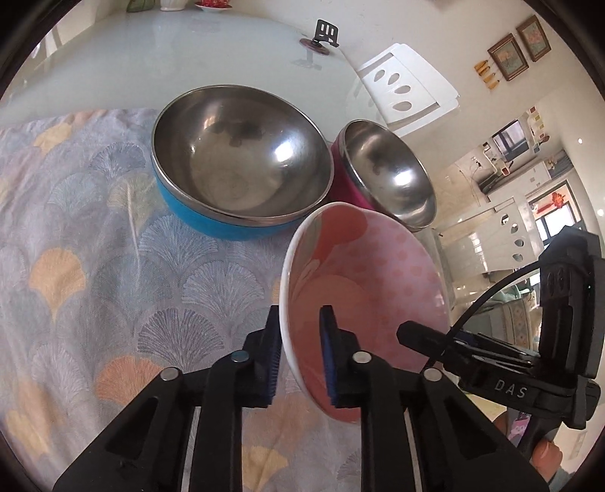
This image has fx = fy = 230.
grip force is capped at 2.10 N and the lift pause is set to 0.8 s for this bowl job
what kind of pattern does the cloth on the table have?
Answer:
fan or scallop shapes
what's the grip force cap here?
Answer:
2.10 N
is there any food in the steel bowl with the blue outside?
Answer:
no, that bowl is empty.
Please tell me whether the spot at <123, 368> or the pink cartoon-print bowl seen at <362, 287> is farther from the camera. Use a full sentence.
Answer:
Seen from the camera, of the spot at <123, 368> and the pink cartoon-print bowl seen at <362, 287> the further one is the pink cartoon-print bowl seen at <362, 287>.
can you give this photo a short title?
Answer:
gripper tilting a bowl at the table
